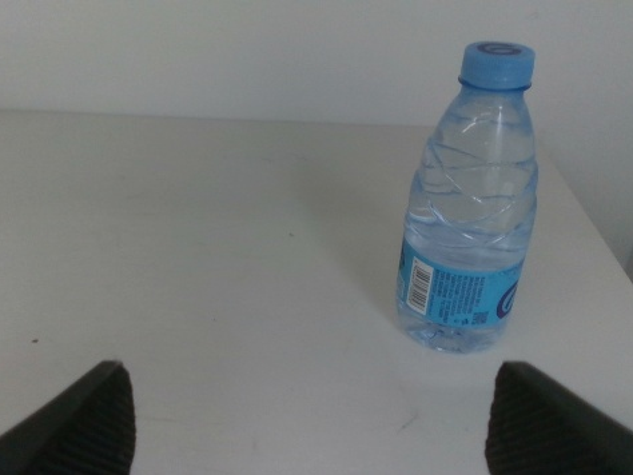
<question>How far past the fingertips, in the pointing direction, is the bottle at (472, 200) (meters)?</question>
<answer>0.183 meters</answer>
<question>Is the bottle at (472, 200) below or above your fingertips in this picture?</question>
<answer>above</answer>
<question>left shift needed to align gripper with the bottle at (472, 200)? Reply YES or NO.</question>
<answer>NO</answer>
